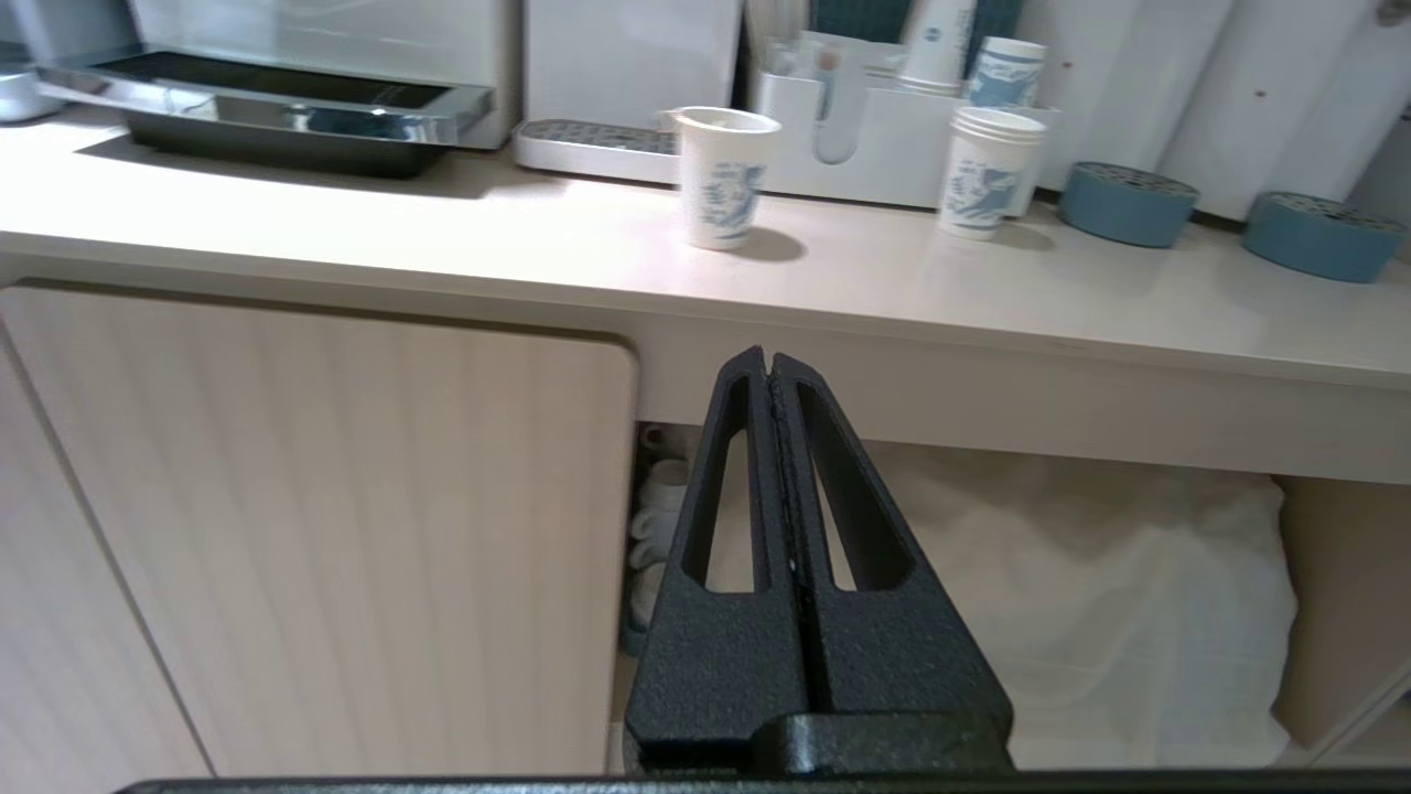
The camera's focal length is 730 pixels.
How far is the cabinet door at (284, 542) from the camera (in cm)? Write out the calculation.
Actual size ≈ 40.3 cm
Endpoints: (102, 528), (617, 570)
Size in pixels = sqrt((617 - 102)^2 + (570 - 528)^2) = 517 px
Distance from the camera = focal length * actual size / size in pixels = 730 * 40.3 / 517 = 56.9 cm
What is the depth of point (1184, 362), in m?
0.513
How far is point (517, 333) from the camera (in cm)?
47.6
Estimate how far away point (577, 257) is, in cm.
50.2
